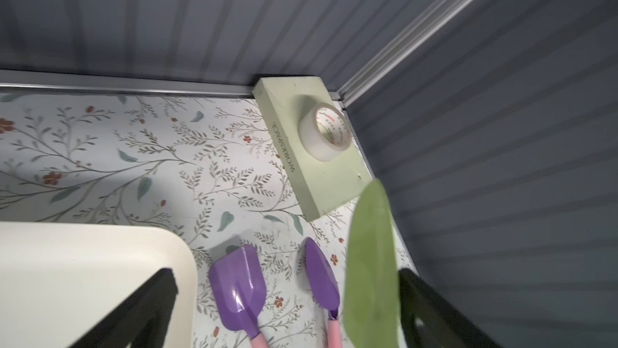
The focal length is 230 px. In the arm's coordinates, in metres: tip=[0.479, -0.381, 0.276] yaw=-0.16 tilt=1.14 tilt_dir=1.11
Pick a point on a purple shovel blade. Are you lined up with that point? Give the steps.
Purple shovel blade: pixel (236, 275)
Where the gripper would land, going straight down: (166, 300)
Gap right in the picture ≈ 0.076 m
Gap up in the picture ≈ 0.025 m
Picture right, in the arm's axes = (cos(yaw), sin(yaw)) = (cos(-0.16), sin(-0.16)) = (0.987, -0.159)
Picture up, in the arm's axes = (-sin(yaw), cos(yaw)) = (0.159, 0.987)
Move = gap right × picture right + gap up × picture up = 0.076 × (0.987, -0.159) + 0.025 × (0.159, 0.987) = (0.079, 0.013) m
Target = tip + move = (0.479, -0.381) + (0.079, 0.013) = (0.558, -0.368) m
Distance to move = √(0.079² + 0.013²) = 0.080 m
Lined up (within 0.02 m)? 0.080 ≥ 0.02, so no
